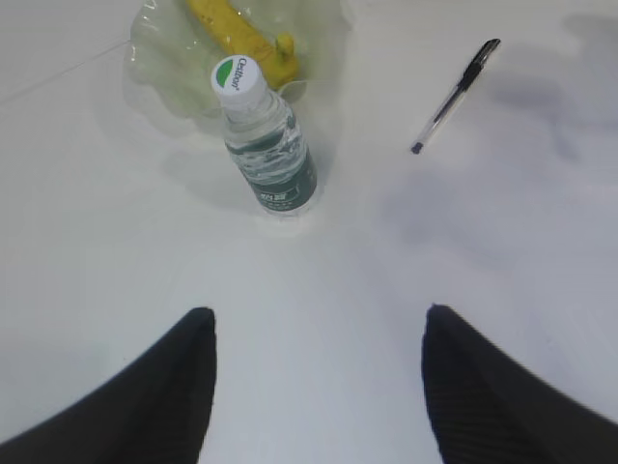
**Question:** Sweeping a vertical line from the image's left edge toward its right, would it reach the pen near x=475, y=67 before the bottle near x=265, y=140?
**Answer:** no

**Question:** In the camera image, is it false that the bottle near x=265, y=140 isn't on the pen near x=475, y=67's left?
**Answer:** yes

